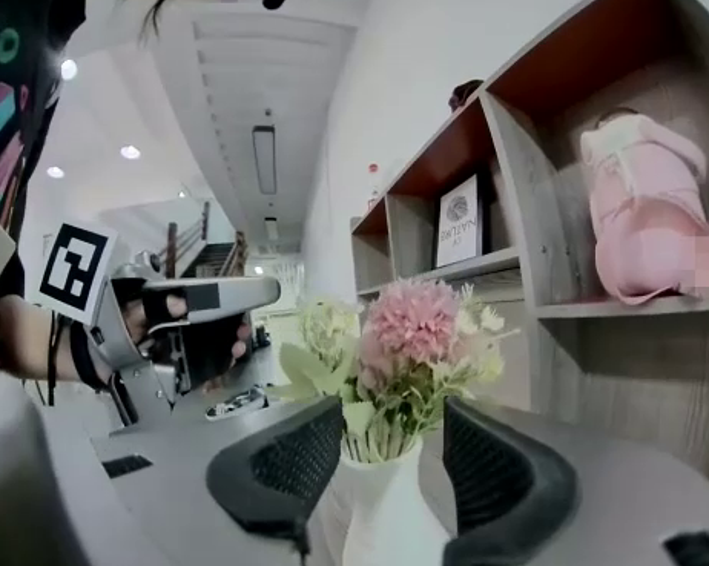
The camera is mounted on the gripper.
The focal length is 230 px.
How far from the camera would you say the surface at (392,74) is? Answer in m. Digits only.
0.716
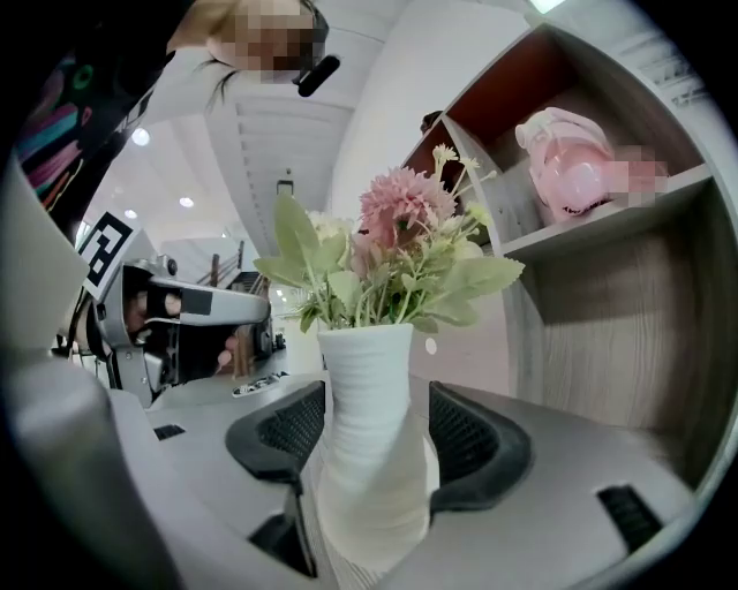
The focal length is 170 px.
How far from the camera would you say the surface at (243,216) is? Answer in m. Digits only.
2.377
